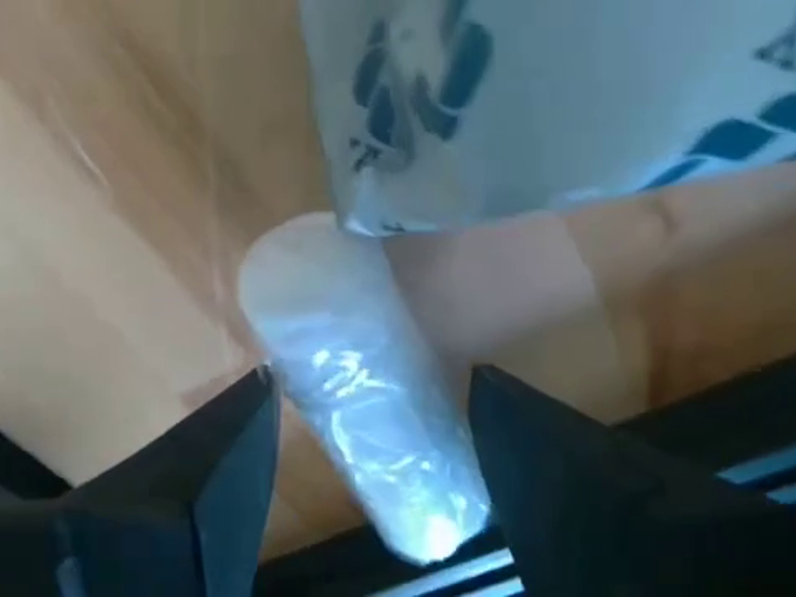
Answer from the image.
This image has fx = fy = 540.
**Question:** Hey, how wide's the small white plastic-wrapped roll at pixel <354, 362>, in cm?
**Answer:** around 2.8 cm

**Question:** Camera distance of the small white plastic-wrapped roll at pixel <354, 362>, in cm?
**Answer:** around 10.3 cm

